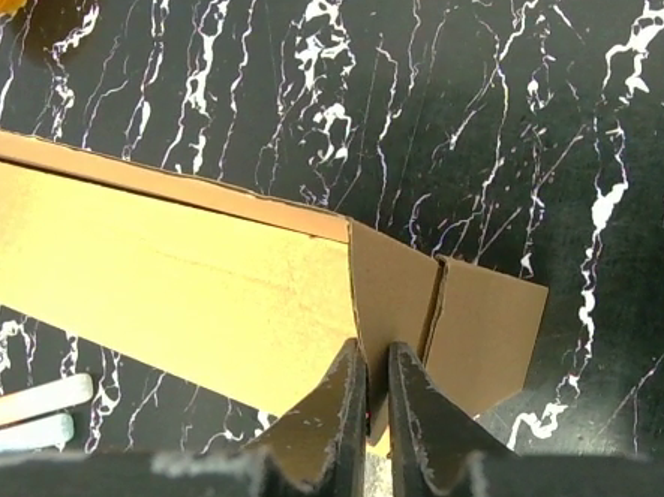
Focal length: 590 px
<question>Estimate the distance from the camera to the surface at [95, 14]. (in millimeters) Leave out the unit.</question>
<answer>552</answer>
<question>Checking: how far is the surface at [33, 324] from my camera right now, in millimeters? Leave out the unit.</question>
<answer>541</answer>
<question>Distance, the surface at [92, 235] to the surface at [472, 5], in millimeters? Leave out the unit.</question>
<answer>268</answer>
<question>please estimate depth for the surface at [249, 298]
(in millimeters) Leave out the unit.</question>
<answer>203</answer>
